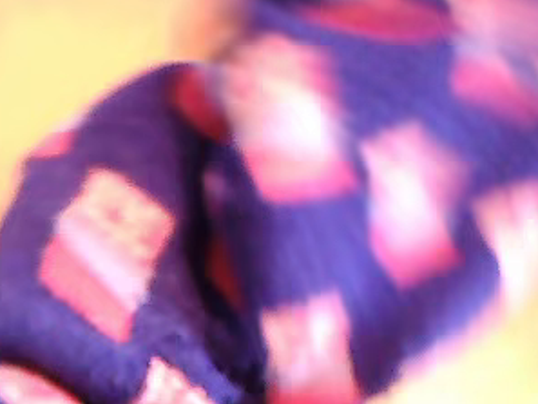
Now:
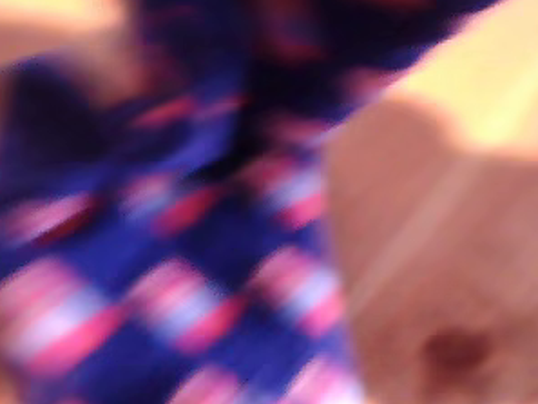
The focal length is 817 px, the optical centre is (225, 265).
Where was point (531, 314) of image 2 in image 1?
out of view
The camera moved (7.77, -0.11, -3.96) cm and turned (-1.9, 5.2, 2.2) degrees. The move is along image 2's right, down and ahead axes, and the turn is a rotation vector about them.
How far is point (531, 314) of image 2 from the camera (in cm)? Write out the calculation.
In image 1: out of view, so can't triangulate
Estimated depth ≈ 20.2 cm
